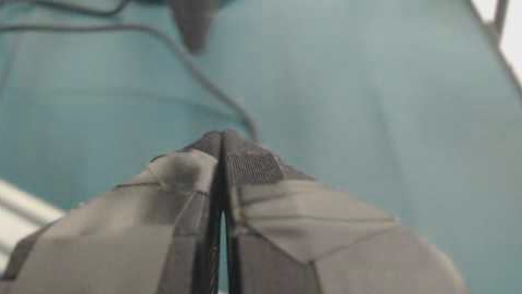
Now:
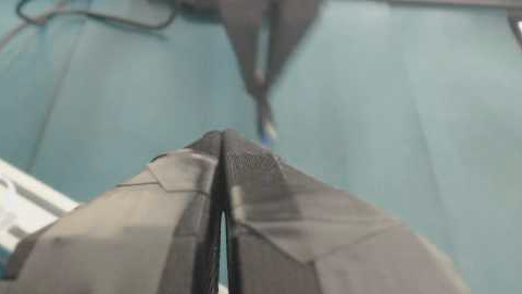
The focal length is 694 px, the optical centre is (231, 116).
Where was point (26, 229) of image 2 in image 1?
out of view
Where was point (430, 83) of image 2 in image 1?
[386, 58]
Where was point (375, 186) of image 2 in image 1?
[335, 164]
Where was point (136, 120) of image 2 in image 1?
[88, 107]
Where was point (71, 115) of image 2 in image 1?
[19, 105]
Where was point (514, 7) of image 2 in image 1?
out of view
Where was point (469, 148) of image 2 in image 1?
[427, 121]
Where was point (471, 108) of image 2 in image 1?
[428, 81]
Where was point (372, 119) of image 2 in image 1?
[329, 96]
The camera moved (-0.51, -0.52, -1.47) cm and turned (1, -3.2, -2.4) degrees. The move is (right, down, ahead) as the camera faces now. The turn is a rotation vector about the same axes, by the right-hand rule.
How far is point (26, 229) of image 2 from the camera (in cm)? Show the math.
Same point in image 1: out of view, so can't triangulate
Depth by eye ≈ 48.3 cm
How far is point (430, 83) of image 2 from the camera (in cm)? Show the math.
Same point in image 1: (386, 58)
Lens distortion: small
Corrected for the turn = (386, 58) rotated by (-1, 3.2, 2.4) degrees = (429, 77)
Parallax in y = 77 − 83 = -6 px, too small to triangulate
Depth by eye ≈ 67.9 cm
